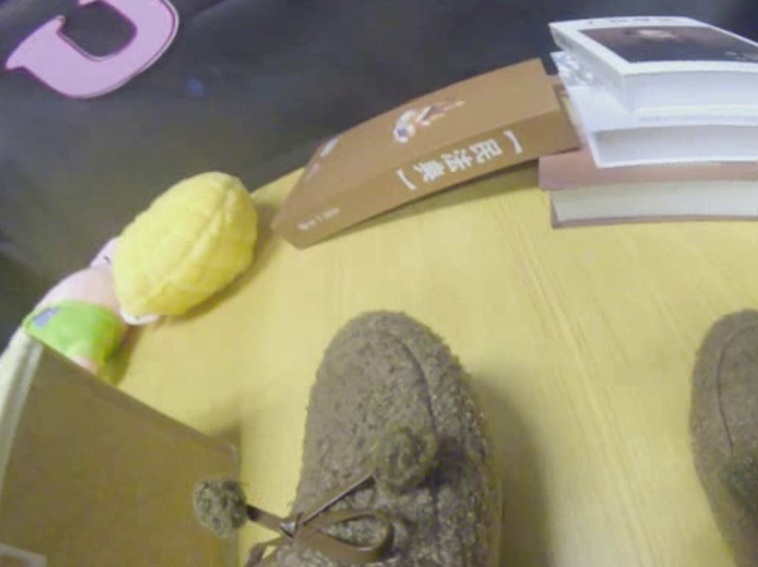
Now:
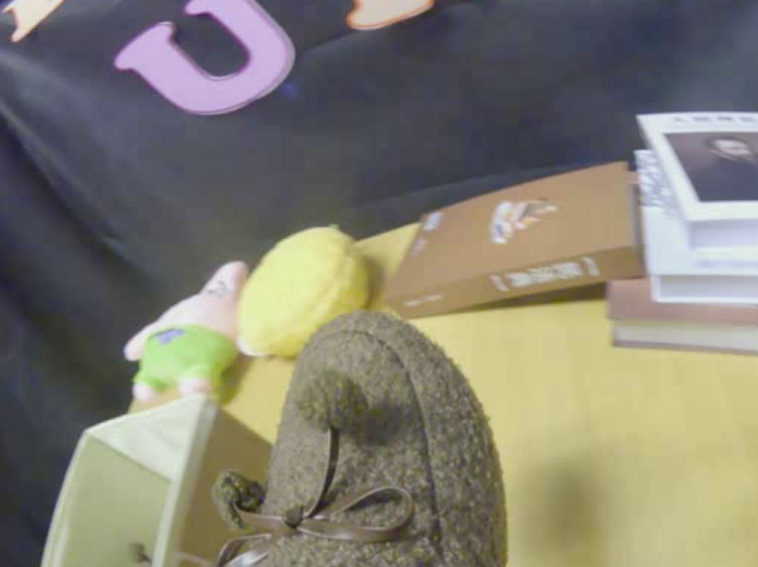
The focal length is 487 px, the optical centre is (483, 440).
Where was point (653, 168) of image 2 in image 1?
[571, 60]
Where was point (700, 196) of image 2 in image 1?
[629, 59]
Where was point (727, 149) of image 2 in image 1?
[650, 34]
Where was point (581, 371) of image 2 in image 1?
[519, 262]
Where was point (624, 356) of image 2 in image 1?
[571, 240]
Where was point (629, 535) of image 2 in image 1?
[627, 448]
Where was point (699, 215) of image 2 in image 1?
[632, 70]
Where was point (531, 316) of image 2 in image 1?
[450, 215]
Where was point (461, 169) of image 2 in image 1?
[357, 109]
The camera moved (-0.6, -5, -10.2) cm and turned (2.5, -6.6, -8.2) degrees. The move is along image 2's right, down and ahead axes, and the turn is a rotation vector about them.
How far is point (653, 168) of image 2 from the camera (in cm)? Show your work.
In image 1: (571, 60)
Lens distortion: too large to triangulate
Estimated depth ≈ 43.1 cm
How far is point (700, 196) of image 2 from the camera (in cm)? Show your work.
In image 1: (629, 59)
Lens distortion: too large to triangulate
Estimated depth ≈ 33.2 cm
